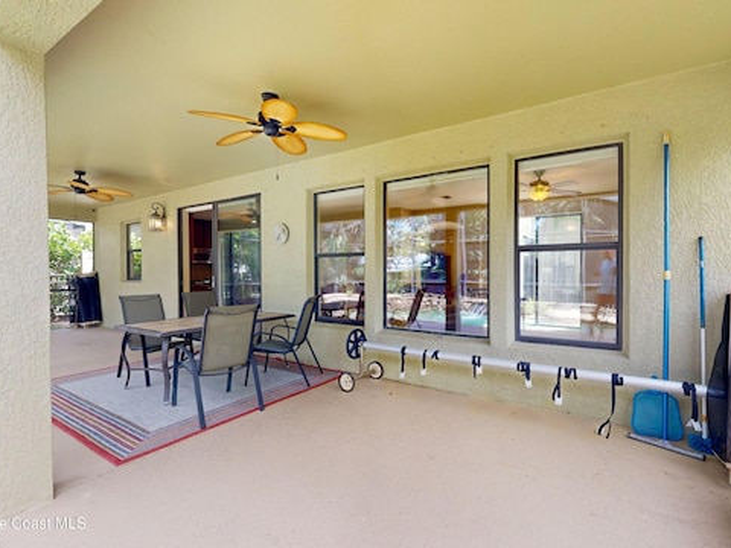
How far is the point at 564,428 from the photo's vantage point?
265 centimetres

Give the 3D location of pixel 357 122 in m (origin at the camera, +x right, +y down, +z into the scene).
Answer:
(-0.06, -1.43, 3.46)

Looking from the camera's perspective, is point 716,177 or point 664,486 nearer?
point 664,486

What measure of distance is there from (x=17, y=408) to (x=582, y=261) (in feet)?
12.6

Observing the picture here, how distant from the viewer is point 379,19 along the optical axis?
2036mm

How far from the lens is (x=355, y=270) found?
4547mm

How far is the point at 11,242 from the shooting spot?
1.92 metres

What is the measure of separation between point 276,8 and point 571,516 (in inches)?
120

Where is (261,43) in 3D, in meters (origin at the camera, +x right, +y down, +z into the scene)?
(-0.63, -1.42, 2.32)

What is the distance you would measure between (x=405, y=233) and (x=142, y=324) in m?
2.86

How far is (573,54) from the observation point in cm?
224

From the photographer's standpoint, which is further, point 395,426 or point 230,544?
point 395,426

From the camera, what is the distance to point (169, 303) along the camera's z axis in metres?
6.69

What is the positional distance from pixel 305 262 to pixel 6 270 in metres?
3.02

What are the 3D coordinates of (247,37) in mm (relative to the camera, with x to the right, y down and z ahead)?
(-690, -1421, 2265)

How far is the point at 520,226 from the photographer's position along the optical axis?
3.27m

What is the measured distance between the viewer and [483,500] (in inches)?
74.3

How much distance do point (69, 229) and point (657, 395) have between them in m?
12.8

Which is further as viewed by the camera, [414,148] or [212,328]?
[414,148]

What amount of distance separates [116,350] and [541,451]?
597 centimetres

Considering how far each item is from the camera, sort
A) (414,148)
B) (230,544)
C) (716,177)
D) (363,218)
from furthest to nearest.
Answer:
(363,218) → (414,148) → (716,177) → (230,544)

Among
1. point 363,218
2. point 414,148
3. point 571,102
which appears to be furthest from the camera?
point 363,218

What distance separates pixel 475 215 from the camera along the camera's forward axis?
424cm
